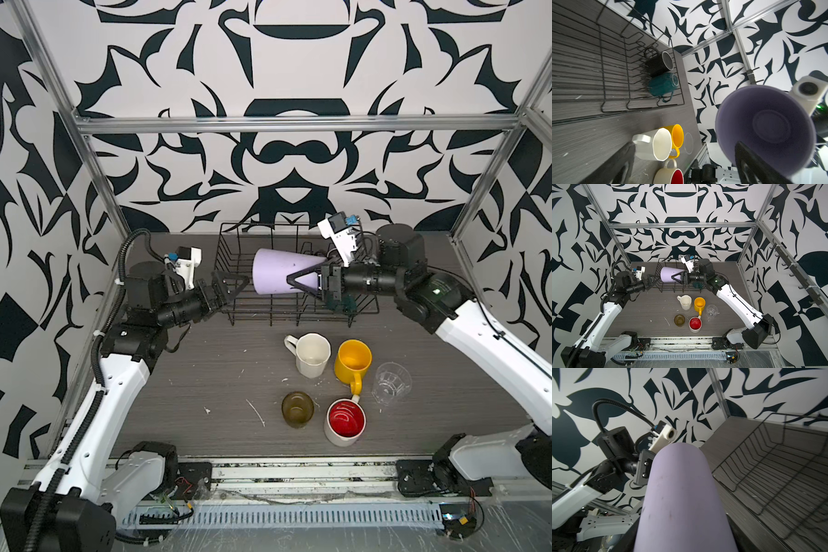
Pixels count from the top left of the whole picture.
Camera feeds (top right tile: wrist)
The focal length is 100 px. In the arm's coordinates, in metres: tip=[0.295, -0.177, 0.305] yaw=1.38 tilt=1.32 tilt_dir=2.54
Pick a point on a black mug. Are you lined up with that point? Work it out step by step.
Black mug: pixel (658, 64)
Where the gripper would land if lowered vertically: (571, 159)
Error right in the picture: about 0.099 m
Error up in the picture: about 0.315 m
Picture right, in the arm's axes = (cos(yaw), sin(yaw)) = (cos(1.38), sin(1.38)) = (0.190, 0.982)
Picture up, in the arm's axes = (-sin(yaw), cos(yaw)) = (-0.982, 0.190)
Move = error right * picture right + error up * picture up = 0.099 * (0.190, 0.982) + 0.315 * (-0.982, 0.190) = (-0.291, 0.157) m
New position = tip + move = (0.295, -0.177) + (-0.291, 0.157) = (0.004, -0.020) m
Length of the move = sqrt((-0.291)^2 + 0.157^2) = 0.331 m
Lined up (within 0.02 m)? 0.331 >= 0.02, so no
